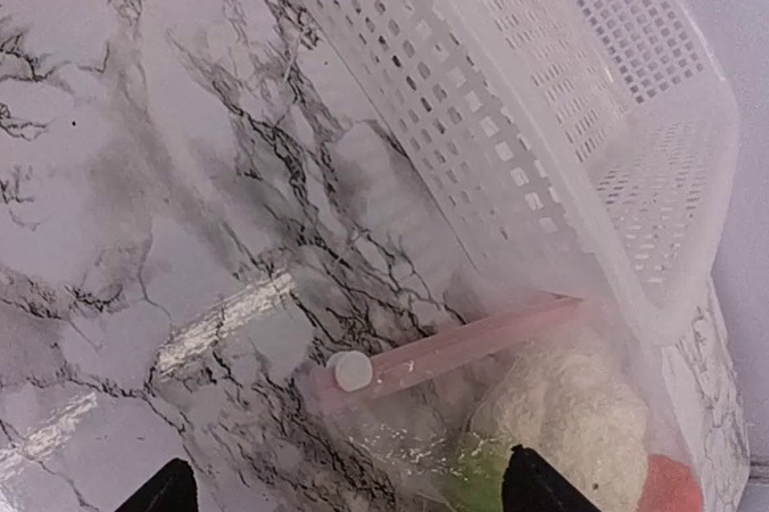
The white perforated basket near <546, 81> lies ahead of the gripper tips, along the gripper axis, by 26.5cm.
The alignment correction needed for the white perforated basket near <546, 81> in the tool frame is 15.2cm right and 7.1cm up.
